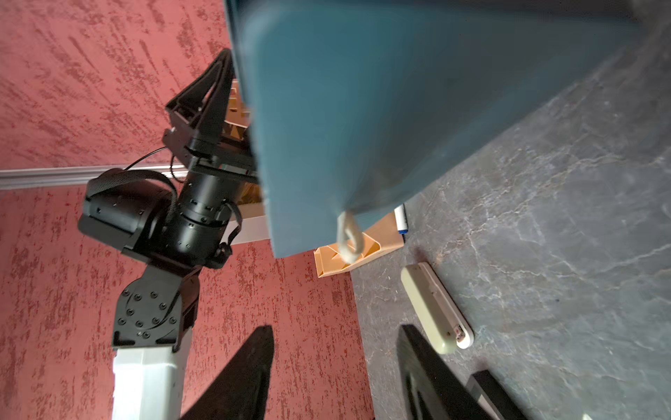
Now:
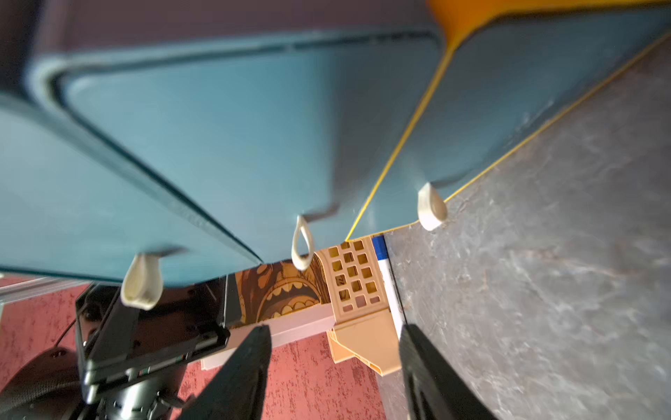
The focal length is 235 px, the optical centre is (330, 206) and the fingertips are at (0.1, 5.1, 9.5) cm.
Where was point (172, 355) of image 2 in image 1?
[240, 165]
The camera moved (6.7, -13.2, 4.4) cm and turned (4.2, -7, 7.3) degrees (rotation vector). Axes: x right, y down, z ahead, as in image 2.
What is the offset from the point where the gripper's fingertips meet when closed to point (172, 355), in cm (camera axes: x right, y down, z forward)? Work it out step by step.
Match in image 1: (240, 165)
Lens distortion: small
With the camera's turn undone = (240, 165) rotated by (-4.2, 7, -7.3) degrees = (269, 193)
Parallax in y = 193 - 355 = -162 px
Pixels from centre = 193 - 206 = -13 px
Depth = (focal length * move down - pixels from centre * move ahead) / parallax = (235 * (-13.2) - (-13) * 4.4) / (-162) = (-3102 - (-57.2)) / (-162) = -3044.8 / (-162) = 18.8 cm
Right of the camera ≈ -12.7 cm
Down from the camera ≈ 11.2 cm
From the fingertips = (right, down, depth) - fingertips = (-12.7, 11.2, 18.8) - (0.1, 5.1, 9.5) = (-12.8, 6.1, 9.3) cm
Would the fingertips close on that exact spot? no
